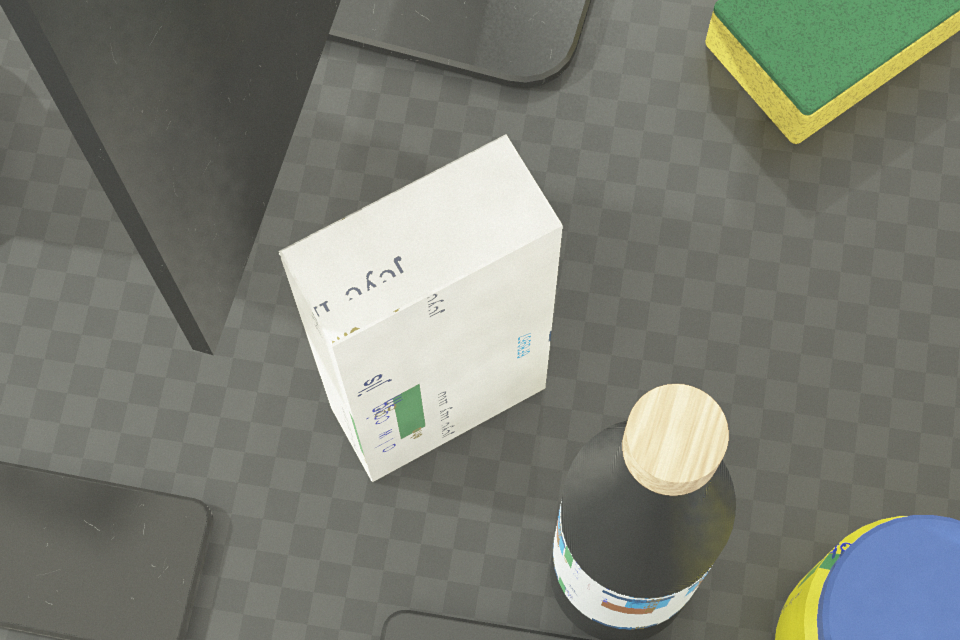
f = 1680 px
Operator: What's the depth to the spot at (333, 253)?
Robot: Approximately 55.2 centimetres.
Operator: The spot at (695, 450) and the spot at (417, 325): how much farther off is the second one?
Robot: Approximately 7.7 centimetres.
Operator: what is distance of the box near (431, 305) to the camera
Robot: Approximately 55.8 centimetres.
Operator: Could you work out the distance between the box near (431, 305) and the bottle near (643, 516)?
Robot: Approximately 9.9 centimetres.
Operator: which one is more distant the spot at (741, 1) or the spot at (282, 35)
Robot: The spot at (741, 1).
Operator: Verify: the spot at (551, 52) has smaller depth from the camera than the bottle near (643, 516). Write 1 for yes and 0 for no.
Robot: 0
Operator: how far away is the spot at (707, 36) from the camera in this shot
Robot: Approximately 78.3 centimetres.
Operator: What's the 3D distance the spot at (333, 253) to the spot at (707, 36)?
Robot: Approximately 29.9 centimetres.
